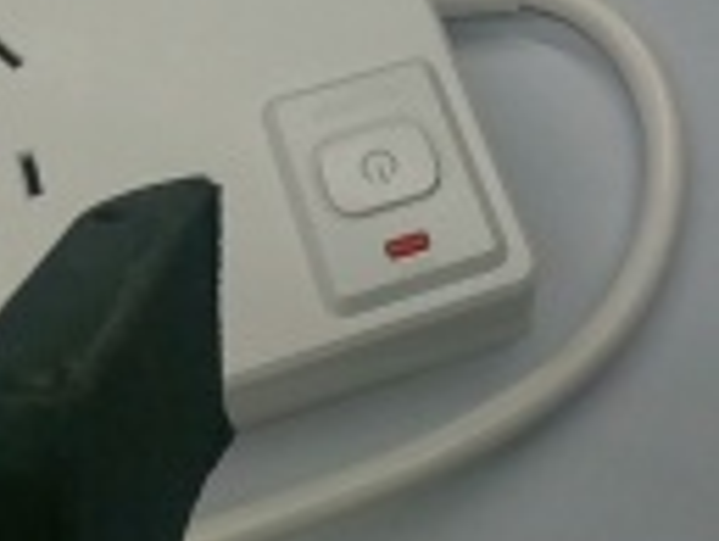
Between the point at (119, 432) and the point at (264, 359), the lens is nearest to the point at (119, 432).
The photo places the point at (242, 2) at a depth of 20.3cm.
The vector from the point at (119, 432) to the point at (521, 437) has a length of 12.7cm.
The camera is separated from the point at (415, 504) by 19.6cm.
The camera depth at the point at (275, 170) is 19.2cm.
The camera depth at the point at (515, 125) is 22.0cm.
